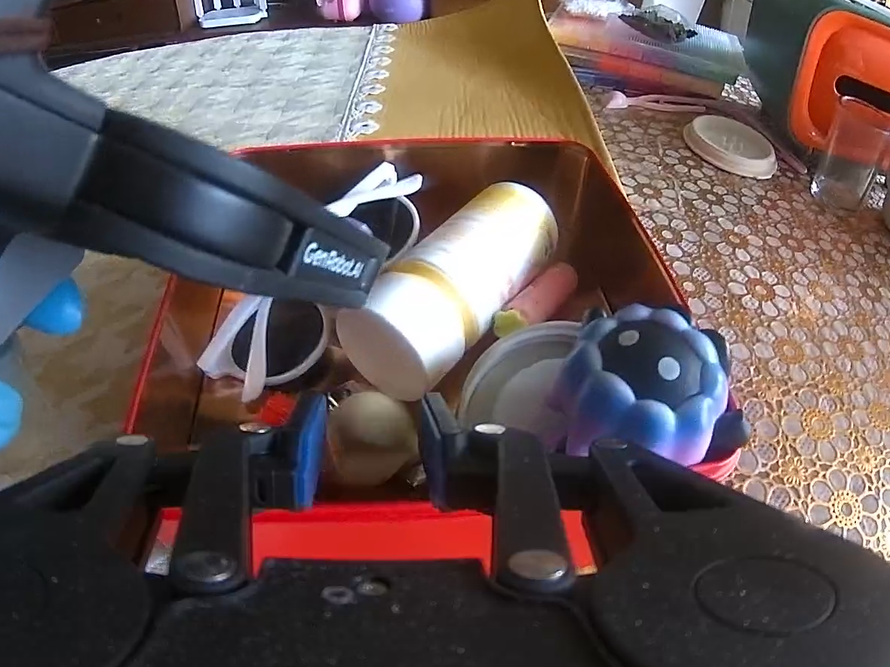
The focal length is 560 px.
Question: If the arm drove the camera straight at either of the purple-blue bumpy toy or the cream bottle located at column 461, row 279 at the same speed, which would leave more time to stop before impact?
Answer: the cream bottle

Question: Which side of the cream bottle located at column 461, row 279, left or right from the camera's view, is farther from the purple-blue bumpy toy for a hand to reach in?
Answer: left

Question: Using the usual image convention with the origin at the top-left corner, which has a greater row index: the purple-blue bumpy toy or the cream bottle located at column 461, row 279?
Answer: the purple-blue bumpy toy

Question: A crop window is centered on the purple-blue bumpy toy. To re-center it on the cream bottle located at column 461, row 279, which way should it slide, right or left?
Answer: left

